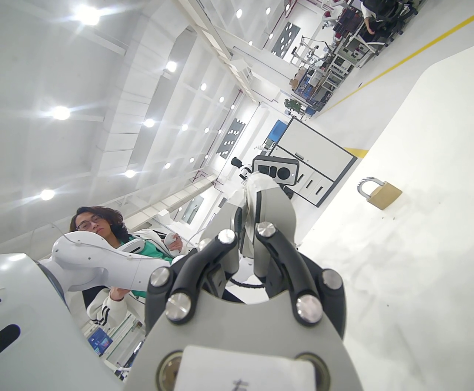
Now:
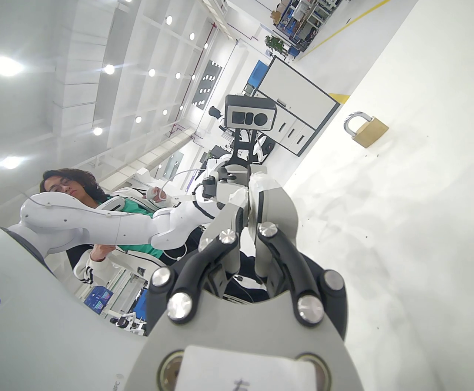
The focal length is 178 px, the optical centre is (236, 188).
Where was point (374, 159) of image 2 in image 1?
[391, 221]
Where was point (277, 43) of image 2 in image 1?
[295, 104]
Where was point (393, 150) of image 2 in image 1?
[407, 213]
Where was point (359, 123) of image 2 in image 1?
[372, 187]
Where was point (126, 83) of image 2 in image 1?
[161, 134]
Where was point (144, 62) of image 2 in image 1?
[179, 119]
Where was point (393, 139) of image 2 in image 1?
[407, 203]
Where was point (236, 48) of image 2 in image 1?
[258, 108]
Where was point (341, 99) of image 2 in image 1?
[358, 153]
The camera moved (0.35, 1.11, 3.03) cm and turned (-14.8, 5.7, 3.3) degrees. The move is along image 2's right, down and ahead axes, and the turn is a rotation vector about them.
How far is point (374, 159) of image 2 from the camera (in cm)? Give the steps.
Same point in image 1: (391, 221)
Lens distortion: too large to triangulate
Estimated depth ≈ 26.9 cm
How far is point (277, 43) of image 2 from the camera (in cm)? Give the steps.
Same point in image 1: (295, 104)
Lens distortion: too large to triangulate
Estimated depth ≈ 529.7 cm
